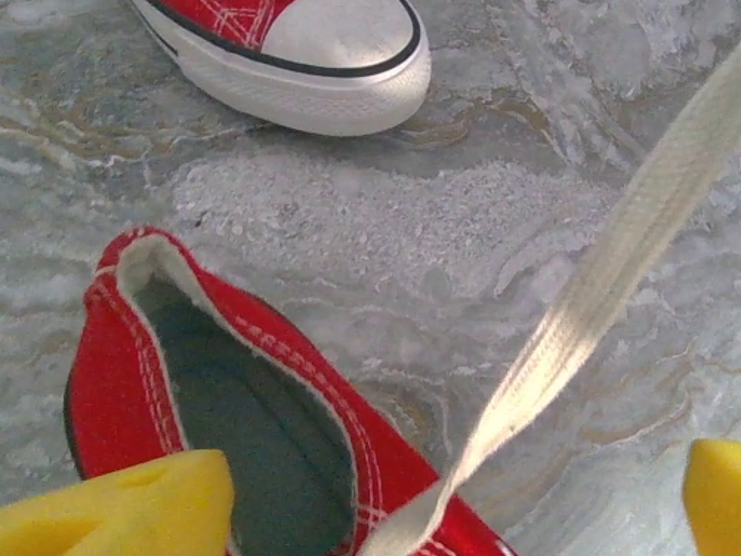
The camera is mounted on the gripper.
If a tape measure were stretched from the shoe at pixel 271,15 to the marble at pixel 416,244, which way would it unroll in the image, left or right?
Right
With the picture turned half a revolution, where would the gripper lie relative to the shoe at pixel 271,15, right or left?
Left
